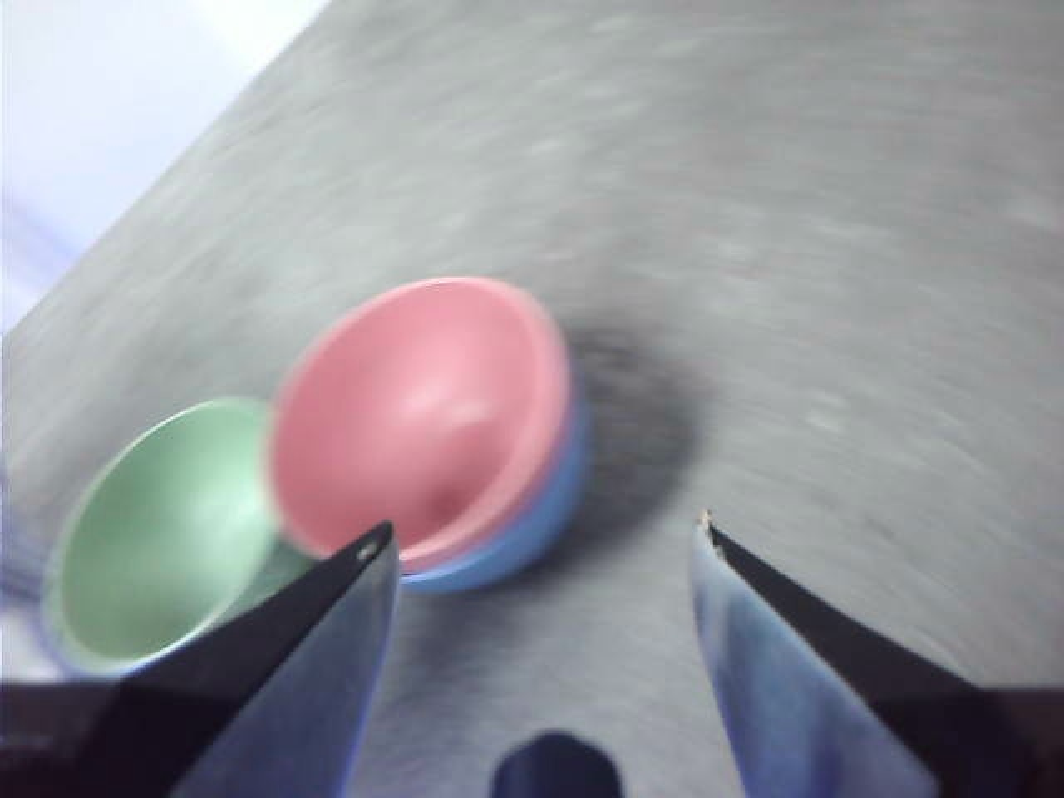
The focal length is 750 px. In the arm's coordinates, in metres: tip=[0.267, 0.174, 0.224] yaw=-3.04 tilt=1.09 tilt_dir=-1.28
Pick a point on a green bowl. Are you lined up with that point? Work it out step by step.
Green bowl: at (157, 534)
Where the gripper would land if lowered straight down: (722, 797)
Error right in the picture ≈ -0.301 m
Error up in the picture ≈ 0.148 m
Picture right, in the arm's axes = (cos(yaw), sin(yaw)) = (cos(-3.04), sin(-3.04)) = (-0.995, -0.101)
Picture up, in the arm's axes = (-sin(yaw), cos(yaw)) = (0.101, -0.995)
Move = error right · picture right + error up · picture up = -0.301 · (-0.995, -0.101) + 0.148 · (0.101, -0.995) = (0.314, -0.117) m
Target = tip + move = (0.267, 0.174) + (0.314, -0.117) = (0.581, 0.057) m
Distance to move = √(0.314² + (-0.117)²) = 0.335 m
Lined up (within 0.02 m)? 0.335 ≥ 0.02, so no
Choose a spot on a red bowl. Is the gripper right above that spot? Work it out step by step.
Red bowl: at (423, 416)
Where the gripper would land if lowered straight down: (722, 797)
Error right in the picture ≈ -0.131 m
Error up in the picture ≈ 0.187 m
Picture right, in the arm's axes = (cos(yaw), sin(yaw)) = (cos(-3.04), sin(-3.04)) = (-0.995, -0.101)
Picture up, in the arm's axes = (-sin(yaw), cos(yaw)) = (0.101, -0.995)
Move = error right · picture right + error up · picture up = -0.131 · (-0.995, -0.101) + 0.187 · (0.101, -0.995) = (0.149, -0.173) m
Target = tip + move = (0.267, 0.174) + (0.149, -0.173) = (0.416, 0.001) m
Distance to move = √(0.149² + (-0.173)²) = 0.228 m
Lined up (within 0.02 m)? 0.228 ≥ 0.02, so no
